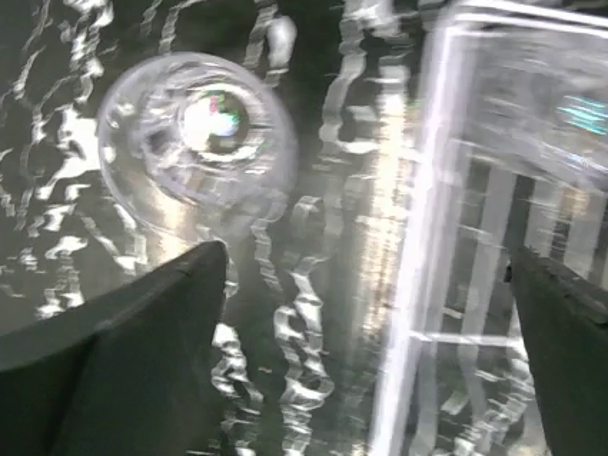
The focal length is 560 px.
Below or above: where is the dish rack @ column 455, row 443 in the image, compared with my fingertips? below
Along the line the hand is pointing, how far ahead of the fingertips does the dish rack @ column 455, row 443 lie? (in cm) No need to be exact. 4
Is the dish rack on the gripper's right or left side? right
